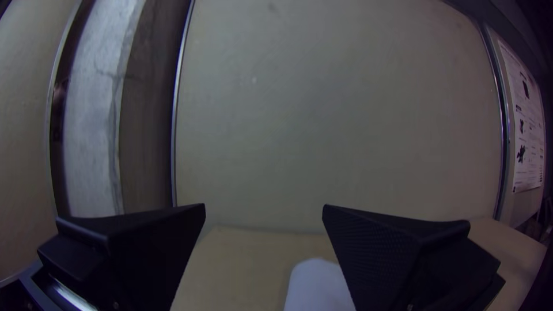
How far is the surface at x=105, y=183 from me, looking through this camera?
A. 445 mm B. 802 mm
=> A.
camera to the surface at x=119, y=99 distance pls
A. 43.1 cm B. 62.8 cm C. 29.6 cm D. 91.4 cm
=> A.
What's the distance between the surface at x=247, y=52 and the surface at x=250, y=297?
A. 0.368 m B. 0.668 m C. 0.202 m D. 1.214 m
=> B.
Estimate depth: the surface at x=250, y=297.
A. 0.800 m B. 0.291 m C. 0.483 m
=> B.
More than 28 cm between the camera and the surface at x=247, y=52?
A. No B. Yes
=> B.
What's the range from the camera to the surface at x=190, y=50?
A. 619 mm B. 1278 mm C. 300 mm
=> A.
